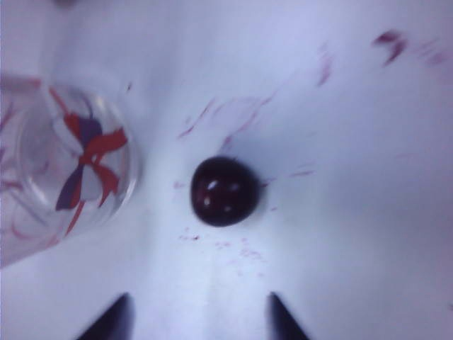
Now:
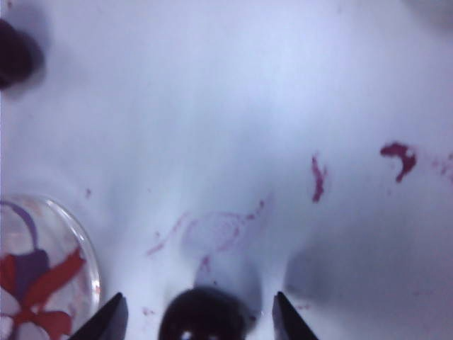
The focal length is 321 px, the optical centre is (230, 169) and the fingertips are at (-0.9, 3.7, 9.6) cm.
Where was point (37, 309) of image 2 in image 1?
[95, 159]
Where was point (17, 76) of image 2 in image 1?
out of view
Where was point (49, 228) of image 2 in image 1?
[100, 110]
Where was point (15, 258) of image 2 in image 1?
[78, 118]
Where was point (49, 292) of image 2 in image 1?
[103, 151]
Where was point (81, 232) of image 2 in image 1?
[123, 120]
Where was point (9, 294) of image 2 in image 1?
[76, 138]
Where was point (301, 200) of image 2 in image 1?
[309, 84]
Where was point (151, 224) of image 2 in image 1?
[182, 111]
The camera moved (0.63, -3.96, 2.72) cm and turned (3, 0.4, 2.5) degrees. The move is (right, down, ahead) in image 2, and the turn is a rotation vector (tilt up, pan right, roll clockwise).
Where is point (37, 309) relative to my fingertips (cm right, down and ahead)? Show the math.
In image 1: (95, 159)
Lens distortion: small
With the camera's turn undone = (95, 159) rotated by (-3, -0.4, -2.5) degrees = (92, 182)
Disparity in y = 182 - 309 = -127 px
Pixels from centre = 182 - 169 = 13 px
Depth = (focal length · move down - pixels from centre · move ahead) / disparity = (321 · (-3.96) - 13 · 2.72) / (-127) = (-1271.16 - 35.36) / (-127) = -1306.52 / (-127) = 10.3 cm
Right of the camera = (x - centre x) · depth / focal length = (37 - 230) · 10.3 / 321 = -6.2 cm
Down from the camera = (y - centre y) · depth / focal length = (309 - 169) · 10.3 / 321 = 4.5 cm
From the fingertips = (right, down, depth) - fingertips = (-6.2, 4.5, 10.3) - (-0.9, 3.7, 9.6) = (-5.3, 0.8, 0.7) cm
If I closed now, would that point be between the fingertips? no
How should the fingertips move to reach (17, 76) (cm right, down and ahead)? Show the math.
In image 1: out of view, so can't triangulate
Estimated depth ≈ 13.0 cm
Right of the camera = (x - centre x) · depth / focal length = (17 - 230) · 13.0 / 321 = -8.6 cm
Down from the camera = (y - centre y) · depth / focal length = (76 - 169) · 13.0 / 321 = -3.8 cm
From the fingertips = (right, down, depth) - fingertips = (-8.6, -3.8, 13.0) - (-0.9, 3.7, 9.6) = (-7.7, -7.5, 3.4) cm
If I closed now, would that point be between the fingertips? no
